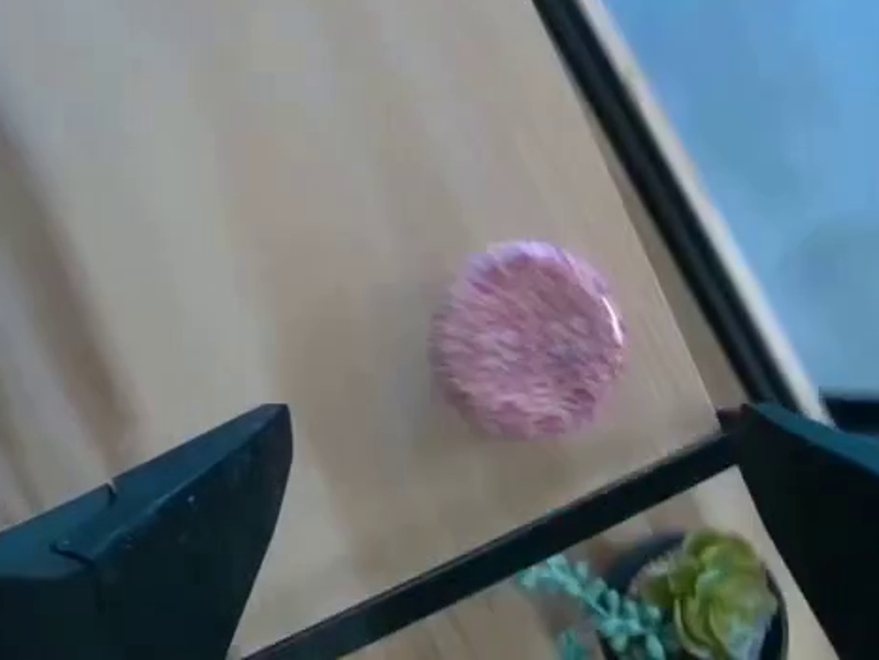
Tell me the horizontal and vertical moves to align the end effector with the green potted plant near (685, 602). No need to be exact. -> Right: 9 cm, then down: 17 cm.
if the hand moves 27 cm straight ahead, does it still fall short of the green potted plant near (685, 602)
True or false? -> False.
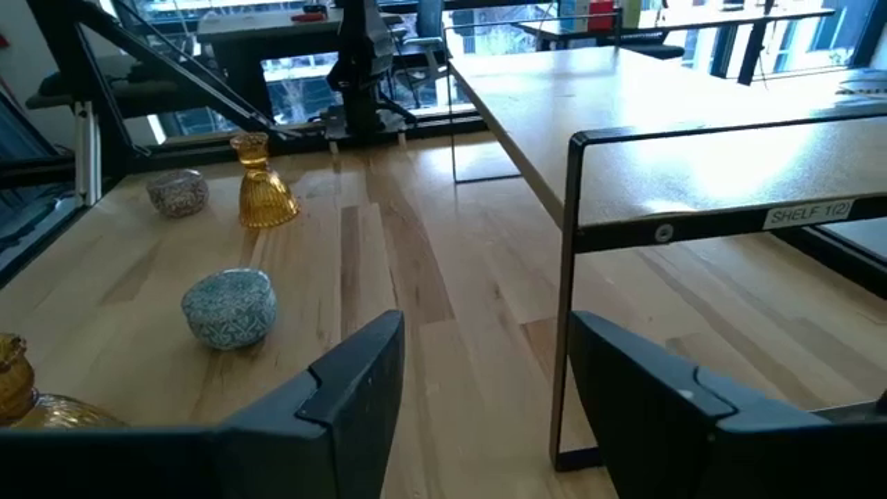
if the hand moves 30 cm straight ahead, does it still fall short of the squat round blue patterned holder near (229, 304)
True or false? -> False.
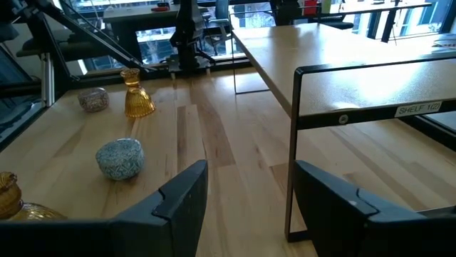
if the hand moves 11 cm straight ahead, does it still fall short of the squat round blue patterned holder near (119, 157)
True or false? -> True.
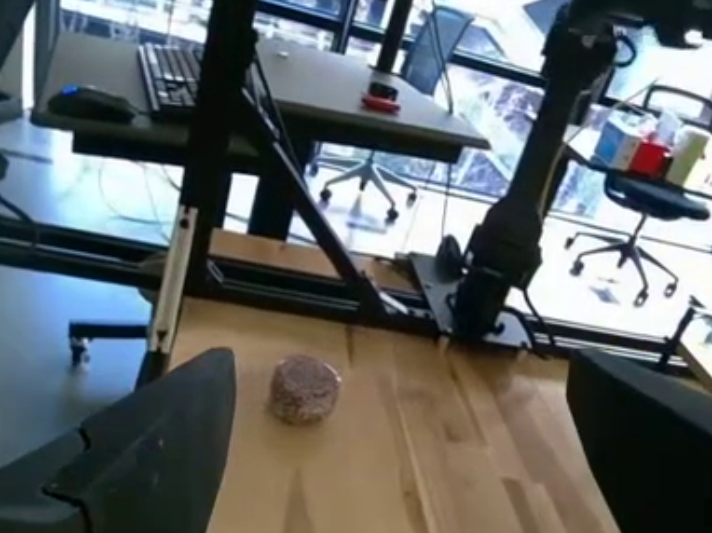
if the hand moves 20 cm straight ahead, does it still fall short of the mauve patterned holder near (304, 381)
True or false? -> True.
